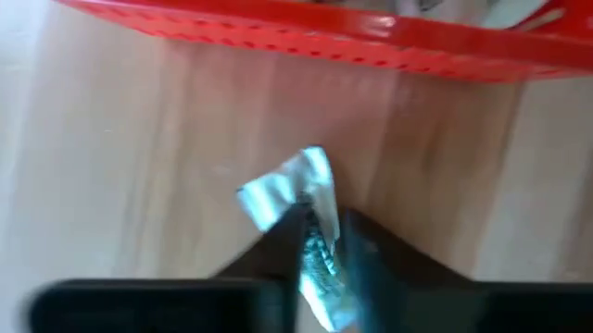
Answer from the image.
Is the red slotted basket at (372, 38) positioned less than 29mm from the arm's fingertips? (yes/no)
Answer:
No.
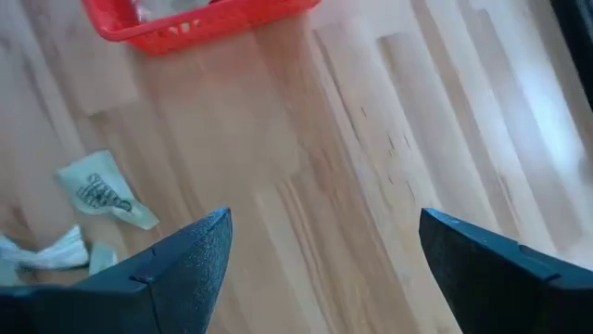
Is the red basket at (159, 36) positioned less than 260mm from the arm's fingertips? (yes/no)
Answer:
Yes.
